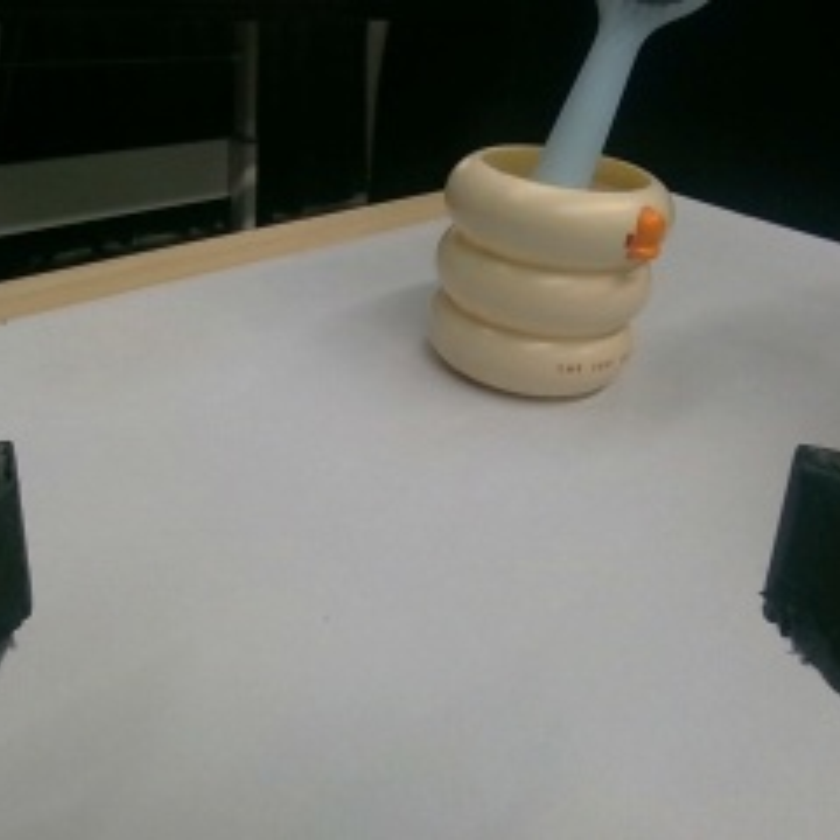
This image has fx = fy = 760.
What's the minimum gripper opening that fits around the cream holder? Tell me briefly. About 3.7 inches, judging by the image.
What's the distance from my viewpoint to the cream holder? Tell me briefly. I'd say 12.6 inches.
